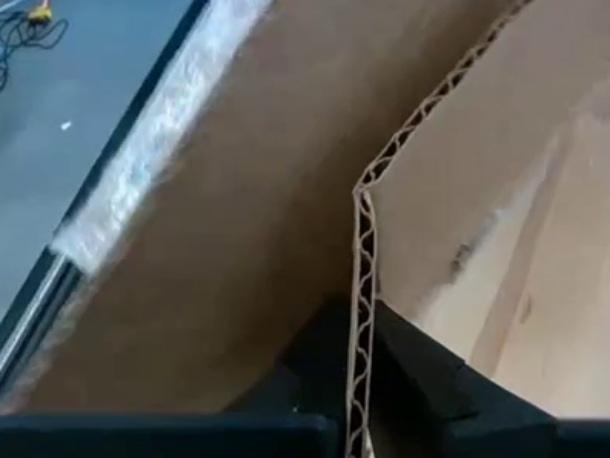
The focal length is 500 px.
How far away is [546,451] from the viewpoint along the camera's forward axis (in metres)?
0.035

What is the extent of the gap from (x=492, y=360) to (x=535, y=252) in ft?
0.259

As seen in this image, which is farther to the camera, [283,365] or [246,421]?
[283,365]

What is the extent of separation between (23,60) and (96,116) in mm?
656

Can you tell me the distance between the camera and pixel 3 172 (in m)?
2.109

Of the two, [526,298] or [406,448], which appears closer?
[406,448]

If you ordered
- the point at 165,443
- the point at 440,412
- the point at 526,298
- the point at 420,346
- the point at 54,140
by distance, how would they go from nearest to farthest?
the point at 165,443 → the point at 440,412 → the point at 420,346 → the point at 526,298 → the point at 54,140

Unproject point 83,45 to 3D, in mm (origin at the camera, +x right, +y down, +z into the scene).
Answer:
(-1026, -849, 2306)

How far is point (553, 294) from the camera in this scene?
1.039 ft

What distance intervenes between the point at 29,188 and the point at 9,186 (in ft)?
0.375

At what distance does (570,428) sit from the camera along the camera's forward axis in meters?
0.035

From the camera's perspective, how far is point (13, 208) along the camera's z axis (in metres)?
2.007

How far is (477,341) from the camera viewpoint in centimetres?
31.7

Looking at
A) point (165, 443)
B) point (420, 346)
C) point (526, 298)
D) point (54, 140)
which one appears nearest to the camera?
point (165, 443)

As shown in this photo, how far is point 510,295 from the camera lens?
12.74 inches

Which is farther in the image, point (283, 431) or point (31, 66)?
point (31, 66)

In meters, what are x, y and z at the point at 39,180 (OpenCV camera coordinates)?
(-1.089, -0.197, 2.027)

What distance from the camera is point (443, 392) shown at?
2.57 inches

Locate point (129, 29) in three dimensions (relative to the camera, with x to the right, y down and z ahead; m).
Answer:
(-0.791, -0.897, 2.252)

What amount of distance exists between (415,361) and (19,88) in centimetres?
270.1

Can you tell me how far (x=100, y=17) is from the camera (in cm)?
234.7

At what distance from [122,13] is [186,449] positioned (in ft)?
8.653
